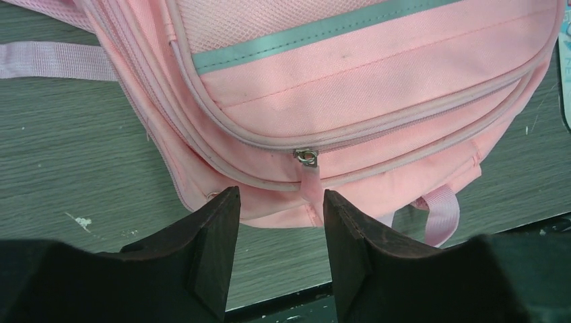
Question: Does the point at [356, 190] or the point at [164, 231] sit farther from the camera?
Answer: The point at [356, 190].

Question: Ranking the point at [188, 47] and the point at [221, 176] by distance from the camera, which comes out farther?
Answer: The point at [221, 176].

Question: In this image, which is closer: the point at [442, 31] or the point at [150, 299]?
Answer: The point at [150, 299].

